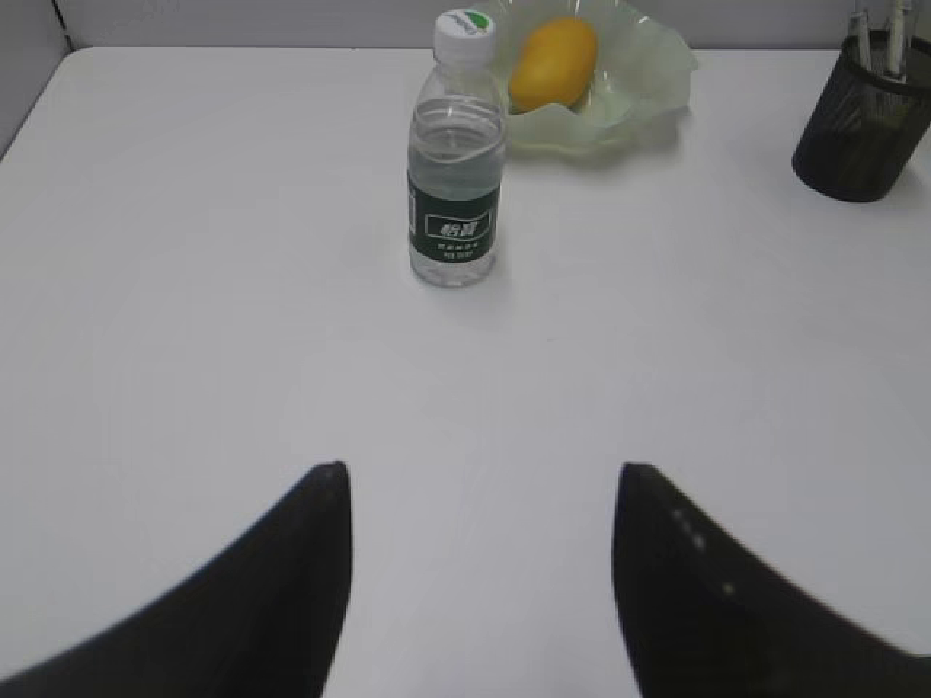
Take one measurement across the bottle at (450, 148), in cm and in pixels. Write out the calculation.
Actual size ≈ 5.4 cm
Endpoints: (409, 146), (503, 151)
Size in the image = sqrt((503 - 409)^2 + (151 - 146)^2) = 94 px
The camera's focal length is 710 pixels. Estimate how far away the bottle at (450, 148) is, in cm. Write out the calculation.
Depth = focal length * actual size / size in the image = 710 * 5.4 / 94 = 40.8 cm
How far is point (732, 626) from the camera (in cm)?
7.3
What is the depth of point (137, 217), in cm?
50.5
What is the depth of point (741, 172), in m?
0.578
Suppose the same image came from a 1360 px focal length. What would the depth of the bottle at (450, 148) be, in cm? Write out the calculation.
Depth = focal length * actual size / size in the image = 1360 * 5.4 / 94 = 78.1 cm
